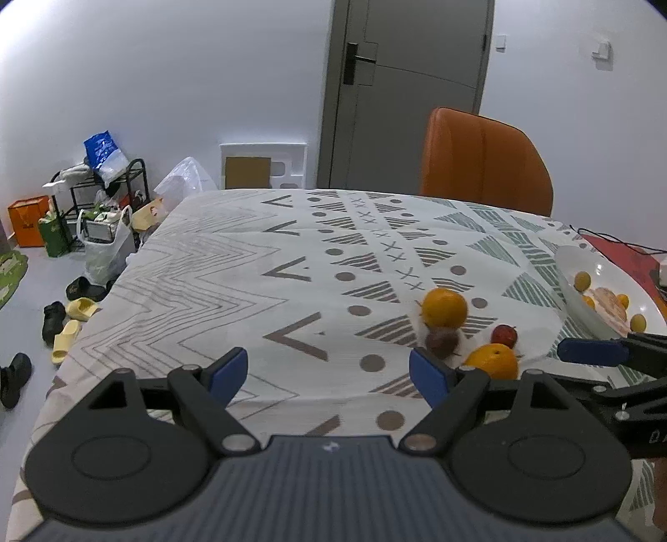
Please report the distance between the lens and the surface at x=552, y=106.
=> Approximately 0.916 m.
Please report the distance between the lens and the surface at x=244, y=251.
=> Approximately 0.310 m.
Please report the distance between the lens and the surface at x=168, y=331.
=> Approximately 0.210 m.
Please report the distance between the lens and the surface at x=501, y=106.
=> Approximately 1.265 m.
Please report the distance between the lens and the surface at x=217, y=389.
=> Approximately 0.102 m.
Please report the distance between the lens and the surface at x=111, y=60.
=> Approximately 1.043 m.
